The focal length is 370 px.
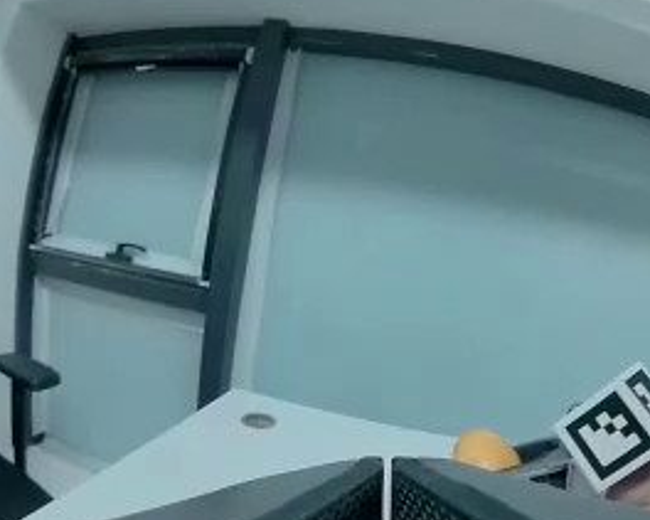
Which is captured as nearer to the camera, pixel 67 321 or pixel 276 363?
pixel 276 363

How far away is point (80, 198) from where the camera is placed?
1.380m

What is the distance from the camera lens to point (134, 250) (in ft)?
4.282

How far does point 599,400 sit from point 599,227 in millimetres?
1035

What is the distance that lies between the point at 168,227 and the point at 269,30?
2.425ft

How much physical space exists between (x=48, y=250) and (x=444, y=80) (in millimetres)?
1571

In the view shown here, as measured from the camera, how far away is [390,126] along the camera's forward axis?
44.50 inches

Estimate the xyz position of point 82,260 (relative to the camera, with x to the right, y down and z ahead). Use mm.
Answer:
(-903, -5, 1296)

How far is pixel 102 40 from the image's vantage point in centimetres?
129.9

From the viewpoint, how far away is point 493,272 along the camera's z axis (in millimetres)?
1061

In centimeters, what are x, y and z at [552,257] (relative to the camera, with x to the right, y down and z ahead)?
(70.5, -1.2, 102.1)

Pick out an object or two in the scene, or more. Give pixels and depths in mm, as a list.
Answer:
- food (483, 449): 320 mm

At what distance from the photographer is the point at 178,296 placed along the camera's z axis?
47.27 inches

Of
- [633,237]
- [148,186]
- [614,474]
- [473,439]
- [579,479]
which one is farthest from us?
[148,186]

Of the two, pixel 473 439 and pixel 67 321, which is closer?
pixel 473 439

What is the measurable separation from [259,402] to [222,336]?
0.424 meters

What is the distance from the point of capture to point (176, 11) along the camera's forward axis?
1.120 meters

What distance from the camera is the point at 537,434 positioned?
101.7 centimetres
